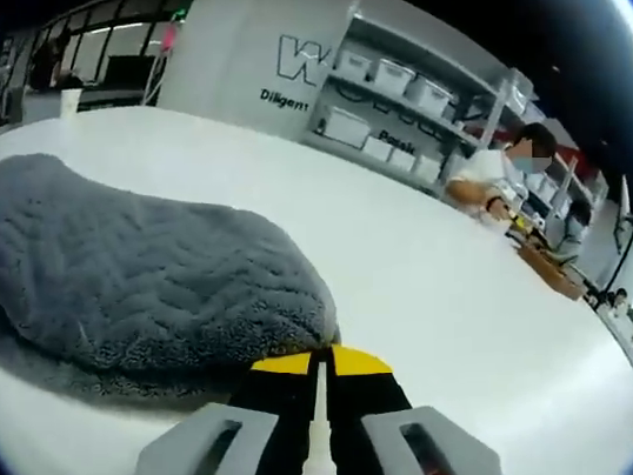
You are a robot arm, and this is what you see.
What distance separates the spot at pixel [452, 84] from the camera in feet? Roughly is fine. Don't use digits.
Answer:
Six feet
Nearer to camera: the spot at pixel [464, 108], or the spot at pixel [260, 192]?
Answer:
The spot at pixel [260, 192]
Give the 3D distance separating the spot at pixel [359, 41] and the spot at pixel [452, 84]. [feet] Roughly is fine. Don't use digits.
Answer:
Four feet
